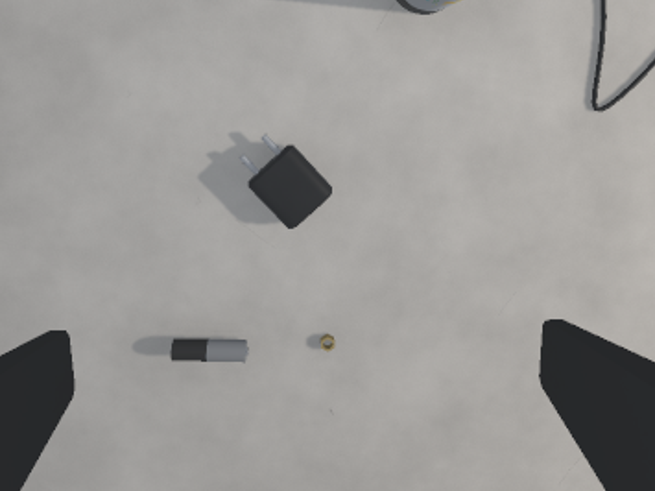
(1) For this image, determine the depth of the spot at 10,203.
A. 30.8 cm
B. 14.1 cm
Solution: A. 30.8 cm
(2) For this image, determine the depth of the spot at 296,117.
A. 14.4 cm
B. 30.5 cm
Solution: B. 30.5 cm
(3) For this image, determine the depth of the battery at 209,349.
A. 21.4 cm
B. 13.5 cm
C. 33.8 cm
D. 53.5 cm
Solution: C. 33.8 cm
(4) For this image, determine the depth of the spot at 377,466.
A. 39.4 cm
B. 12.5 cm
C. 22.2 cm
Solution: A. 39.4 cm
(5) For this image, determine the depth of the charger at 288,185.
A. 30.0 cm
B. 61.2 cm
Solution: A. 30.0 cm
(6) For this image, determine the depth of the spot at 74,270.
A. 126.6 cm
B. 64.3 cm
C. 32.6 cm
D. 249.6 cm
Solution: C. 32.6 cm
